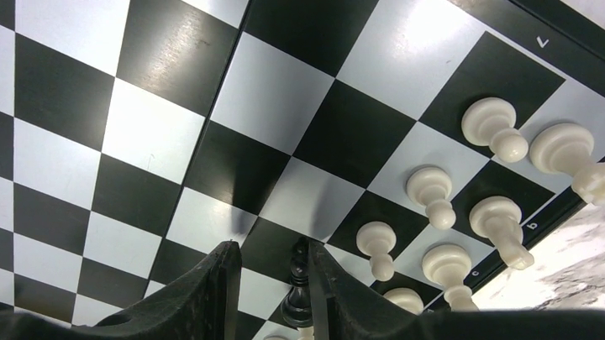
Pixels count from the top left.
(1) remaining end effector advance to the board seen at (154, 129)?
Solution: approx. 2.3 cm
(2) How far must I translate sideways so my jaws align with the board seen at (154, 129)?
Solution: left by 4.2 cm
